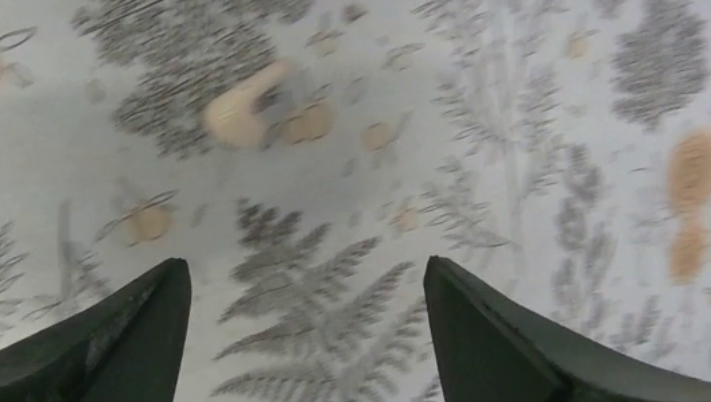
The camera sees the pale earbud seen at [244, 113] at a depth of 0.176 meters.
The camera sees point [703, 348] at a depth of 0.323 meters.
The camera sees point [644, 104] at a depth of 0.263 meters.
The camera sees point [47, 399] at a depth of 0.068 meters.
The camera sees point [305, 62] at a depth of 0.183 meters.
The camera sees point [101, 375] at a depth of 0.086 meters.
